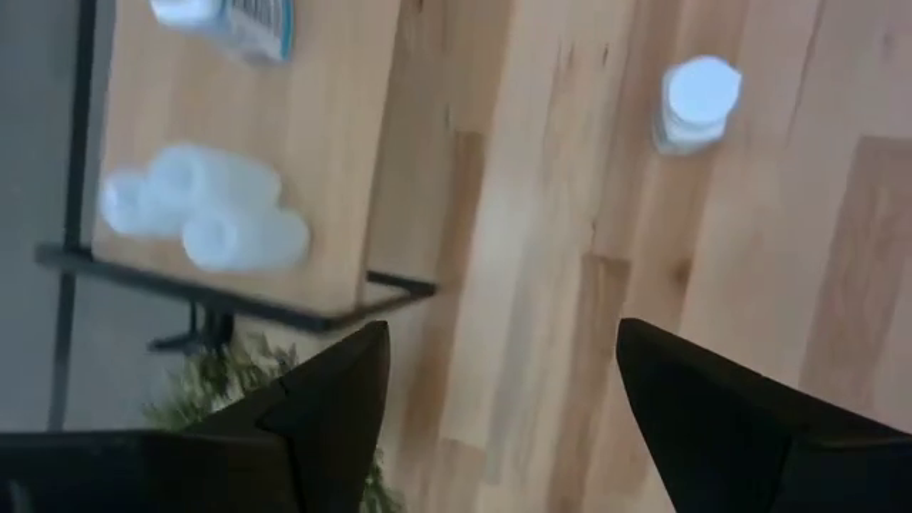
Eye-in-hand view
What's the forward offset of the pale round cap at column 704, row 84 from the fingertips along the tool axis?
Approximately 0.191 metres
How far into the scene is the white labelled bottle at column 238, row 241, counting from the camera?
Approximately 0.210 metres
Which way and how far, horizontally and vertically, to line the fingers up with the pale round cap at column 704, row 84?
0.132 metres to the right, then 0.061 metres up
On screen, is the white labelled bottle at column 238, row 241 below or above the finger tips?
Above
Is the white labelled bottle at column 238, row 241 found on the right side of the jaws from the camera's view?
No
